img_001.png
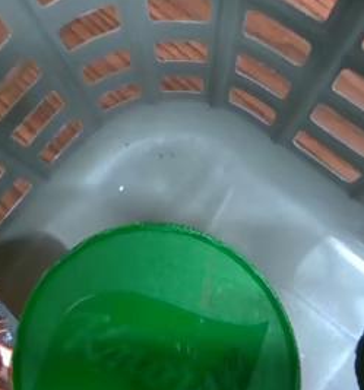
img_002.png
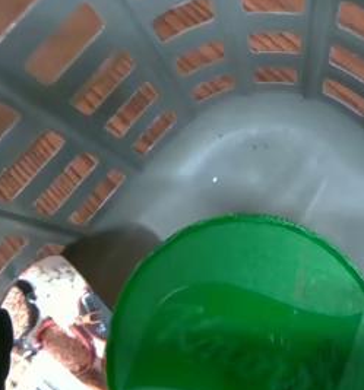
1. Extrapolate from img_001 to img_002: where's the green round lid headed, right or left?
right
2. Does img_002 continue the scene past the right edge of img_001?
no
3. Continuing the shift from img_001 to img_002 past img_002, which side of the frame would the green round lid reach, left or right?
right
